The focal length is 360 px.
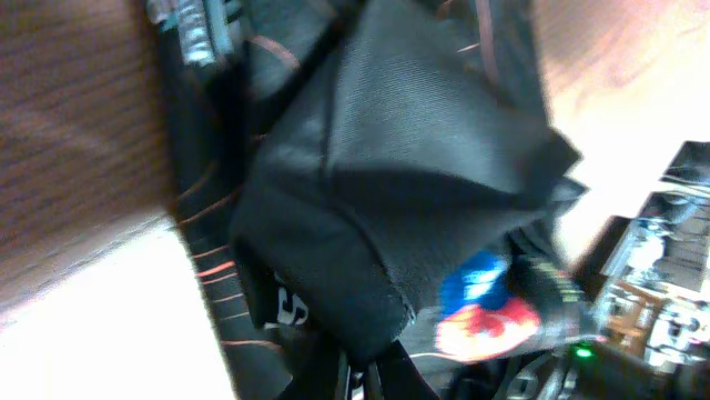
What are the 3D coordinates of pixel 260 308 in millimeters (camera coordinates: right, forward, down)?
(-30, 109, 32)

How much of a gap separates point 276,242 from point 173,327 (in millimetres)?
53

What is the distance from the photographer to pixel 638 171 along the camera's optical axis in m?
0.49

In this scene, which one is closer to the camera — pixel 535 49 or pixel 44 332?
pixel 44 332

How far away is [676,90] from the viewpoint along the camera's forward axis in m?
0.53

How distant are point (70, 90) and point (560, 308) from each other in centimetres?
16.5

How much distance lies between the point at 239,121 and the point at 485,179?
0.08 metres

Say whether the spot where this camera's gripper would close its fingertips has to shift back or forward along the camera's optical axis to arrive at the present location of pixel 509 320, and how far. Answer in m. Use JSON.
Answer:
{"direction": "forward", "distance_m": 0.028}

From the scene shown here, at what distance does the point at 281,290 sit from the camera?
107 millimetres

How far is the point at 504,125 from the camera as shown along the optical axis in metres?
0.13

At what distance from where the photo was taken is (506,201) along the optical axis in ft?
0.40

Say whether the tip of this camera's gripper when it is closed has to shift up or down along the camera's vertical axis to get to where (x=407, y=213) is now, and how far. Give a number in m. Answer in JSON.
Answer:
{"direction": "up", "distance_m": 0.030}

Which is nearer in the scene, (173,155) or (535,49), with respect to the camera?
(173,155)

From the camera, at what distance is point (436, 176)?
114mm

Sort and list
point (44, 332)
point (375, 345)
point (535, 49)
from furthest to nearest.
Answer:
point (535, 49) → point (44, 332) → point (375, 345)

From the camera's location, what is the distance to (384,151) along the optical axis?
0.356 ft

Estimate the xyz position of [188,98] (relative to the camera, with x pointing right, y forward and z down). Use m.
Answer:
(-0.046, 0.098, -0.028)

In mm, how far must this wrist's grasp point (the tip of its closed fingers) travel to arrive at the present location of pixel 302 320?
20

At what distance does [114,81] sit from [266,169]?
4.4cm

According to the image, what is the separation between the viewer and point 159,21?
0.299 feet

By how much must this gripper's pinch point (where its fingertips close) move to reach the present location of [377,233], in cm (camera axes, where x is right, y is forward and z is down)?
(0.6, 0.1, -2.5)

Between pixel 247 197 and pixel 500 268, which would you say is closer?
pixel 247 197

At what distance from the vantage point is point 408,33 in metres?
0.12

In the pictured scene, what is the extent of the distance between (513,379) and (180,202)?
32.4cm

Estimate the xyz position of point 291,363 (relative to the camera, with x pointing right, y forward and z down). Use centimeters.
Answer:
(-2.3, 12.5, 5.7)

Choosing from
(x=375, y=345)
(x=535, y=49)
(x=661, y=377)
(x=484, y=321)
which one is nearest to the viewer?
(x=375, y=345)
